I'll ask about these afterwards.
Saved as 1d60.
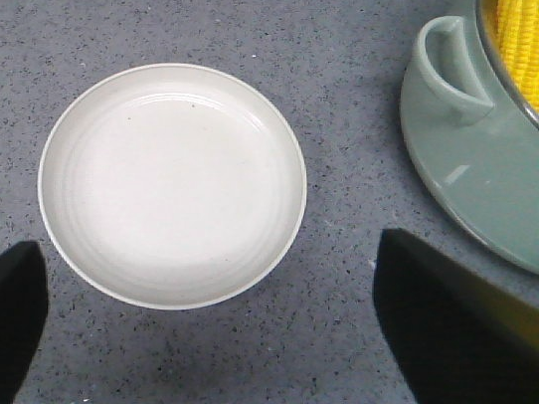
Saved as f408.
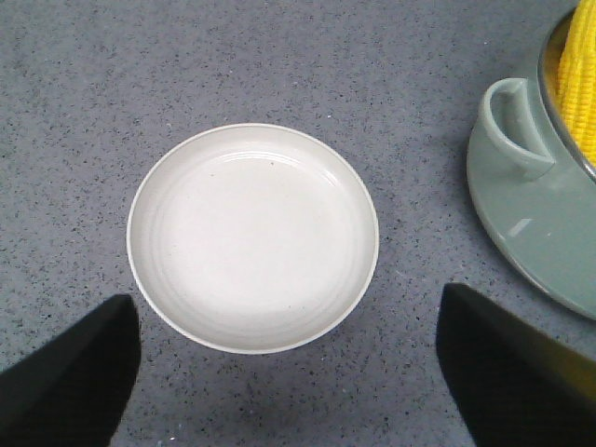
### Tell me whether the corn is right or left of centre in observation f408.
right

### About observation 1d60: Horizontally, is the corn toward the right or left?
right

